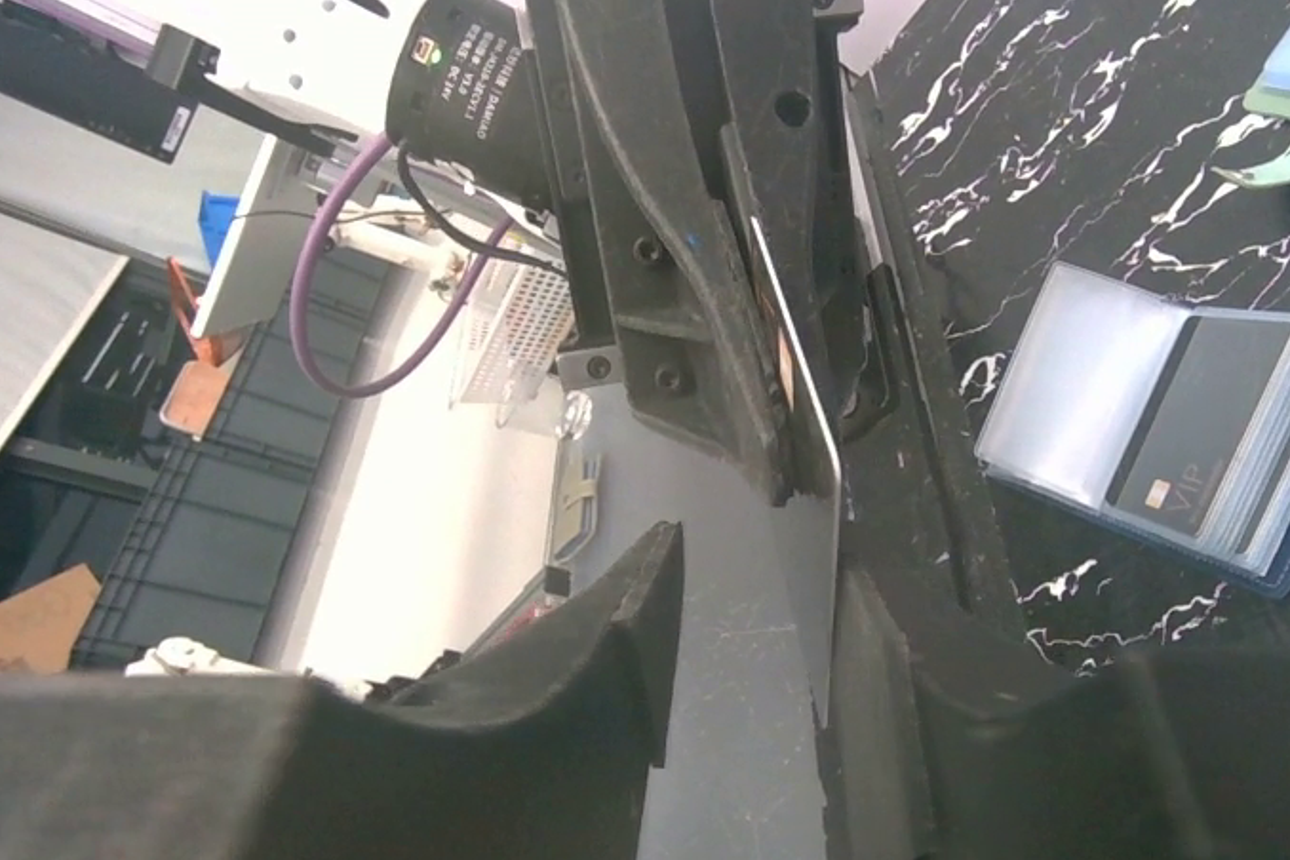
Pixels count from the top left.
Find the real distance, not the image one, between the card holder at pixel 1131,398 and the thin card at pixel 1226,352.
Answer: 0.045 metres
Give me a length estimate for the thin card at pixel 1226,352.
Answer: 0.087 metres
